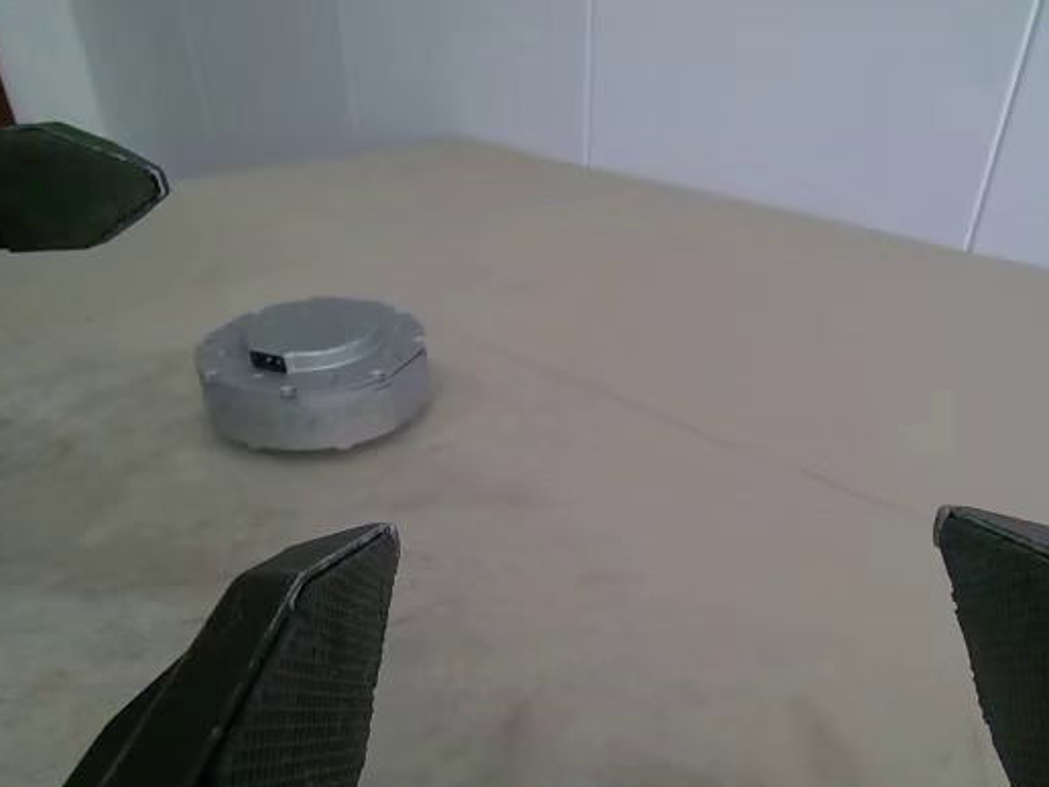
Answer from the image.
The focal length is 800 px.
What's the camera's distance to the motor housing, in cm?
=> About 30.3 centimeters.
Width of the motor housing please. Measure in cm.
=> About 8.5 centimeters.
